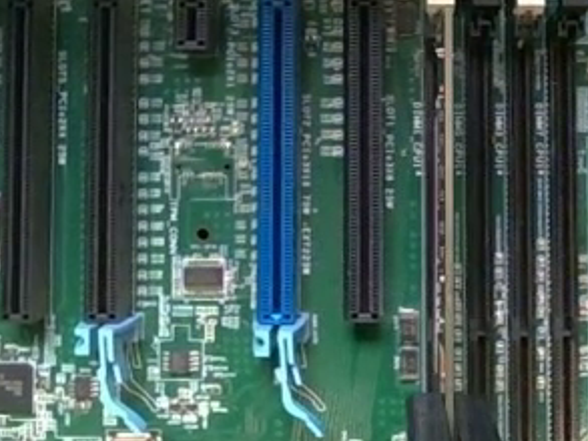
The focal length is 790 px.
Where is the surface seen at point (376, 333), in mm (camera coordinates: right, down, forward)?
(21, 28, 198)

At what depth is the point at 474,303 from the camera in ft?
0.633

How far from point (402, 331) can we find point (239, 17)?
88 millimetres

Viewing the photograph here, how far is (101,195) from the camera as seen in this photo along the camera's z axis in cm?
19.9

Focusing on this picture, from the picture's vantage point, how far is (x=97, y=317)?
19.5 cm

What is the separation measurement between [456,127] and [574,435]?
8.1cm

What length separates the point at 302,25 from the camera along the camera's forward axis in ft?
0.638

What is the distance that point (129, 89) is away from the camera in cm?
19.9

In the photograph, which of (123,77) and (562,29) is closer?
(562,29)

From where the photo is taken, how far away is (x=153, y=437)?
0.674 ft

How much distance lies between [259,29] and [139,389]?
0.306ft

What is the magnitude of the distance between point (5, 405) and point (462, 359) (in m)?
0.113

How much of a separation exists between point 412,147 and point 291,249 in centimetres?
3.8

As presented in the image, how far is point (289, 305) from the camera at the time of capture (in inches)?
7.53

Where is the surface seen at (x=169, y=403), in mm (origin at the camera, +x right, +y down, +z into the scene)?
(-30, 44, 205)

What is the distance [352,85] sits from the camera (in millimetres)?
191

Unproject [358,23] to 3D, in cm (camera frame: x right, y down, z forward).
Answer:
(1.6, -4.8, 18.7)

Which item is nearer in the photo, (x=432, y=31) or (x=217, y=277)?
(x=432, y=31)

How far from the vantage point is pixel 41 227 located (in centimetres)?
20.1

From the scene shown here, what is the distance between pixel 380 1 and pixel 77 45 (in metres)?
0.076
